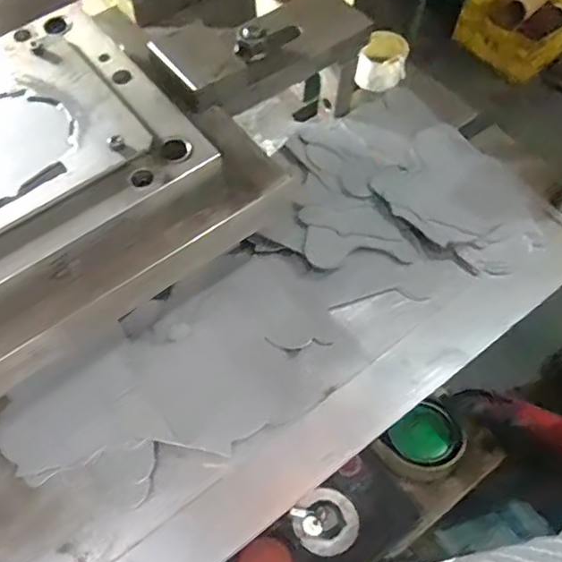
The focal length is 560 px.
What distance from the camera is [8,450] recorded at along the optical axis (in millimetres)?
542

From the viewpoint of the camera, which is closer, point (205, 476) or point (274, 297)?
point (205, 476)

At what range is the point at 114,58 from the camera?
55.5cm

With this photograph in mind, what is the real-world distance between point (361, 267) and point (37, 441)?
1.312 feet

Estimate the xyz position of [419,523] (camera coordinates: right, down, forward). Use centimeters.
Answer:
(14.5, 25.9, 60.2)

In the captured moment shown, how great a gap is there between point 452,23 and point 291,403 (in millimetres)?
2137

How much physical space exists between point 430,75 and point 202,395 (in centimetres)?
226.9

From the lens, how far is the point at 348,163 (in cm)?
72.6

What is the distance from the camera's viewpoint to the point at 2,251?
1.455ft

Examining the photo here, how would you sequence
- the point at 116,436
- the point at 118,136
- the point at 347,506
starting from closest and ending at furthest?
1. the point at 118,136
2. the point at 116,436
3. the point at 347,506

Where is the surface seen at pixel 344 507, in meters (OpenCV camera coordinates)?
(0.068, 0.249, 0.614)

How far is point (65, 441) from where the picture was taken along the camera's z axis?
0.539m

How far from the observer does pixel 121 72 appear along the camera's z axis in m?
0.545

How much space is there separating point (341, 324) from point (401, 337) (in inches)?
2.76

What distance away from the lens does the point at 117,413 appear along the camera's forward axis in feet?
1.798

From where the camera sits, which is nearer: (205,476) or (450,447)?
(205,476)

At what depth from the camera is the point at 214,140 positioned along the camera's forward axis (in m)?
0.562

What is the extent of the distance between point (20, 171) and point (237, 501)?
371 millimetres

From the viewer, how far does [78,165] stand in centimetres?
48.3

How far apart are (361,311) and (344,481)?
193 millimetres

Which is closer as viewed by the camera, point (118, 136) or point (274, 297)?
point (118, 136)

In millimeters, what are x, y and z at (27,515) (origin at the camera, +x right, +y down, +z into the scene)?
(-250, 232, 522)

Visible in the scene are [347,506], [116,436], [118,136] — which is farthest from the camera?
[347,506]
